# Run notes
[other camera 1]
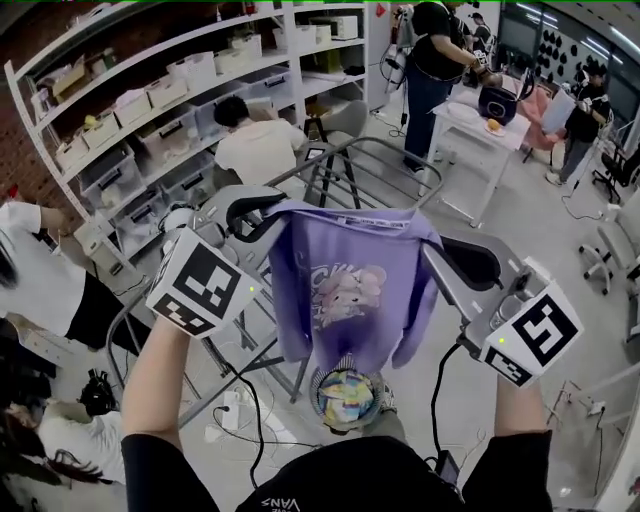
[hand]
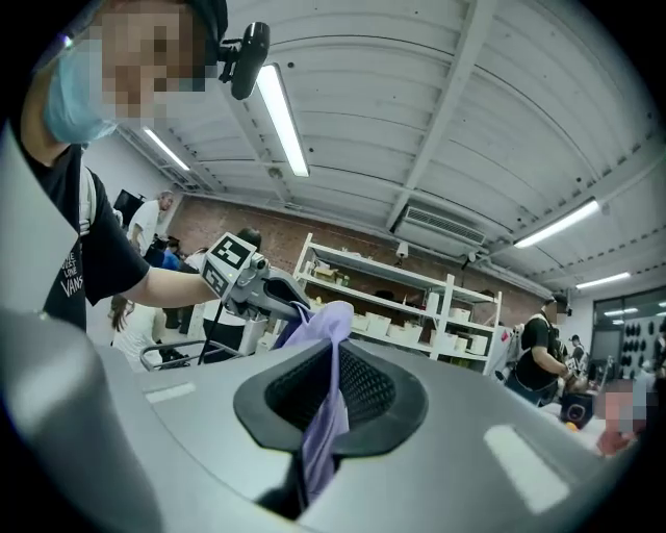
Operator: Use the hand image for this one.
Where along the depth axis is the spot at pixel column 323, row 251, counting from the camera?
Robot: About 2.13 m.
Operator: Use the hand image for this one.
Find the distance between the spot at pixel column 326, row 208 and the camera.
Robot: I'd estimate 2.87 m.
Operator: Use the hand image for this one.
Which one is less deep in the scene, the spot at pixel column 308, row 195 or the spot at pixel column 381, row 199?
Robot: The spot at pixel column 381, row 199, by the look of it.
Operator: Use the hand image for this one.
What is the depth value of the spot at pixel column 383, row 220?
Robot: It's about 2.70 m away.
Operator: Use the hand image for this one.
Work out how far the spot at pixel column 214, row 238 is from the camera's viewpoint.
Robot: About 2.88 m.
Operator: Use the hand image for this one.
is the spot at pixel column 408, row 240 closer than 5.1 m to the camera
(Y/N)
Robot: Y.
